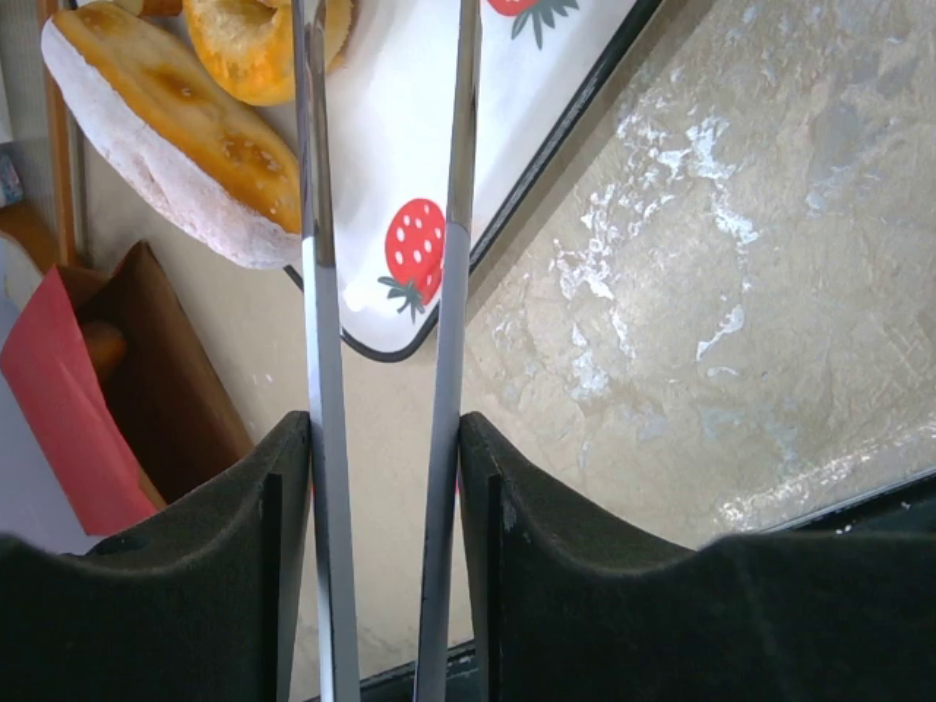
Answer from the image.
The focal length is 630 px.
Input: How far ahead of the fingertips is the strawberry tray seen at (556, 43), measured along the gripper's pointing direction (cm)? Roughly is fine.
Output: about 14 cm
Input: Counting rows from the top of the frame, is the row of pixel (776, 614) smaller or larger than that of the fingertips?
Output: larger
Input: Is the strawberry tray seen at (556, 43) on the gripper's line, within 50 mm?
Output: no
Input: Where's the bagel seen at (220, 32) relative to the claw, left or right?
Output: left
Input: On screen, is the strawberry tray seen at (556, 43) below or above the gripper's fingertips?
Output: above
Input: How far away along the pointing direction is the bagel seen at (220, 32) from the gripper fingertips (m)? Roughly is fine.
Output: about 0.21 m
